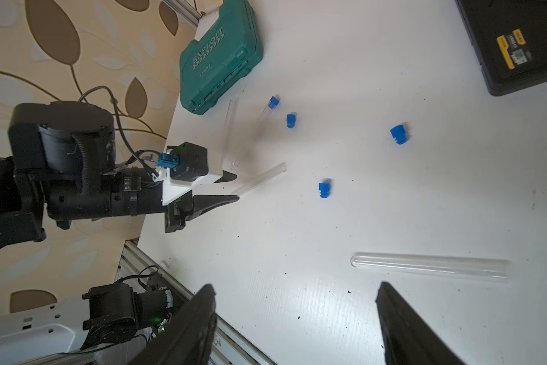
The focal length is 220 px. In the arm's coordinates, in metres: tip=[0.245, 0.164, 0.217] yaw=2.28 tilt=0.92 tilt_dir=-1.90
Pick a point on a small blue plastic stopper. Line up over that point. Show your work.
Small blue plastic stopper: pixel (323, 186)
Going straight down, the gripper lands at: (388, 263)
Gap right in the image ≈ -0.077 m
Gap up in the image ≈ 0.098 m
Image right, in the arm's axes = (cos(yaw), sin(yaw)) = (cos(2.28), sin(2.28)) = (-0.651, 0.759)
Image up, in the arm's axes = (-sin(yaw), cos(yaw)) = (-0.759, -0.651)
Move = gap right × image right + gap up × image up = -0.077 × (-0.651, 0.759) + 0.098 × (-0.759, -0.651) = (-0.024, -0.122) m
Target = tip + move = (0.245, 0.164) + (-0.024, -0.122) = (0.221, 0.042) m
Distance to move = √((-0.024)² + (-0.122)²) = 0.124 m
Already lined up (within 0.02 m)? 0.124 ≥ 0.02, so no
